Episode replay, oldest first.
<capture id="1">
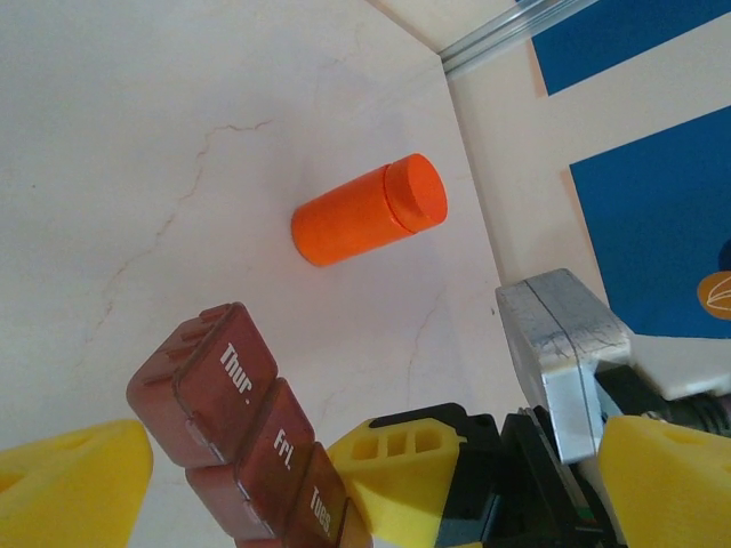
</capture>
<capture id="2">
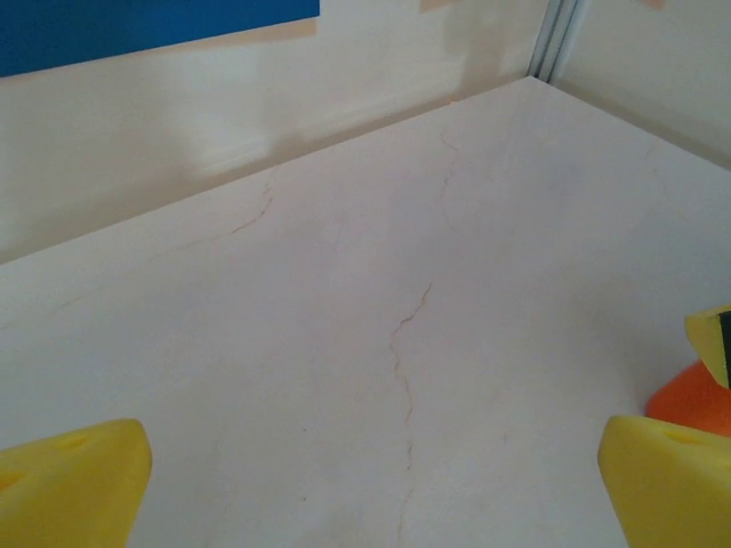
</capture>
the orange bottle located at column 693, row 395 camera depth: 260 mm
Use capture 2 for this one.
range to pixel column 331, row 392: 295 mm
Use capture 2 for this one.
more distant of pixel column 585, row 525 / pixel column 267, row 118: pixel column 267, row 118
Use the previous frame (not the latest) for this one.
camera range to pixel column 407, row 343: 429 mm
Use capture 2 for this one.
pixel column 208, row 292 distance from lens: 346 mm
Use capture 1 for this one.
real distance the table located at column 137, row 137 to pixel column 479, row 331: 436 mm
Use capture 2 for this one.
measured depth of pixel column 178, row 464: 259 mm
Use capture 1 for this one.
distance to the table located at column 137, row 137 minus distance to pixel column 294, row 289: -69 mm
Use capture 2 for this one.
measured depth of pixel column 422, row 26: 495 mm
